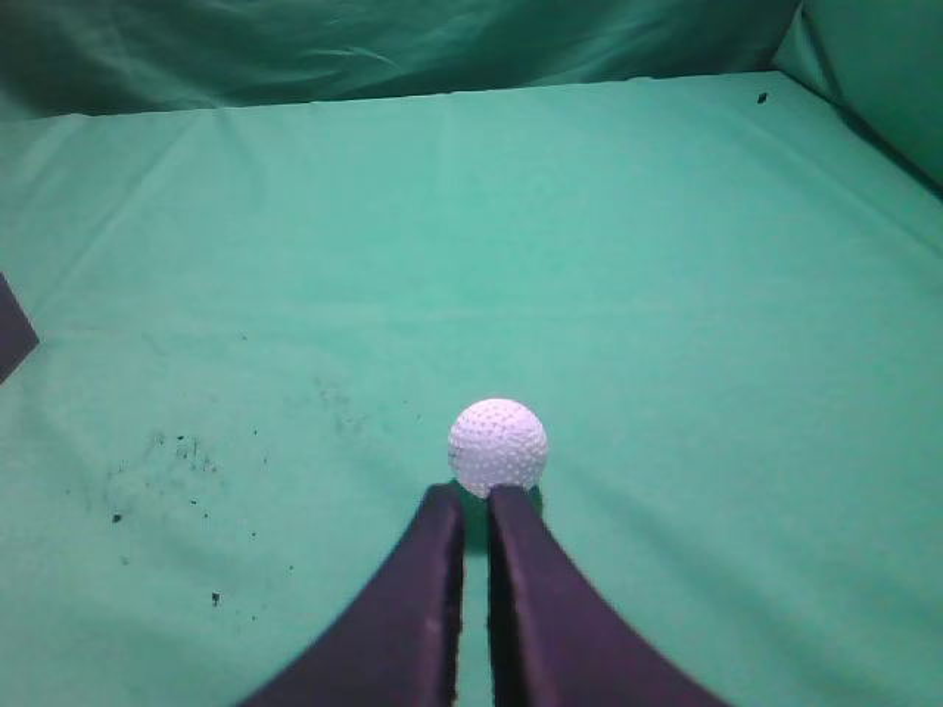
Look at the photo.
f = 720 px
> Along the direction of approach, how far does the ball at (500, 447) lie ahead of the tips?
Around 129 millimeters.
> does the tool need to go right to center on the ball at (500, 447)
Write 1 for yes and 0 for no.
1
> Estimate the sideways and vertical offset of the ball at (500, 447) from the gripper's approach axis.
Right: 14 millimeters / down: 81 millimeters.
